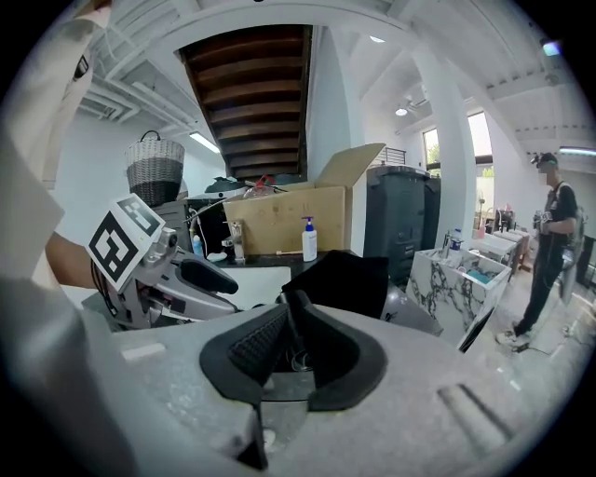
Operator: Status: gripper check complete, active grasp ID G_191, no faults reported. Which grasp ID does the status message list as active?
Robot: G_191
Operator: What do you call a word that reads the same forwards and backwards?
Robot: A palindrome
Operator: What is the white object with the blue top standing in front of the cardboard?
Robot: It is a pump bottle.
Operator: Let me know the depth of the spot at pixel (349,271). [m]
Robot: 0.41
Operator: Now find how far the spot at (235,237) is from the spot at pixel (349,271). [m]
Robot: 0.42
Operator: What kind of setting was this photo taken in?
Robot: An indoor workshop-like room
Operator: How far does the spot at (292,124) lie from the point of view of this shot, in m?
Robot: 1.60
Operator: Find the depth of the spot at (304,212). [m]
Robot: 0.56
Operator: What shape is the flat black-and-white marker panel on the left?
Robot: Square
